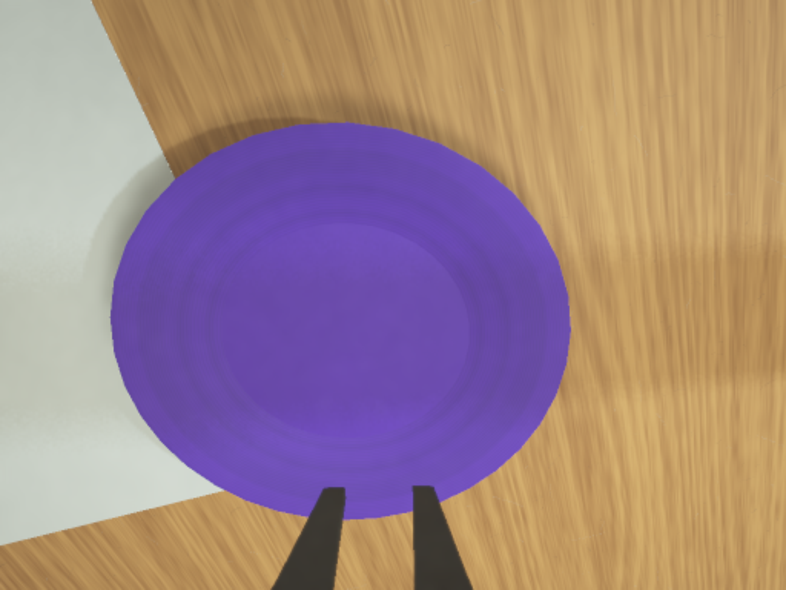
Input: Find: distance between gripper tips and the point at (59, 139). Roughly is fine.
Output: 242mm
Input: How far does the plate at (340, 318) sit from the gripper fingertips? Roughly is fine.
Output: 179mm
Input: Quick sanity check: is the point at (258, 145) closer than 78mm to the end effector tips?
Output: no
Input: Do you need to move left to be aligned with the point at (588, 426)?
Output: no
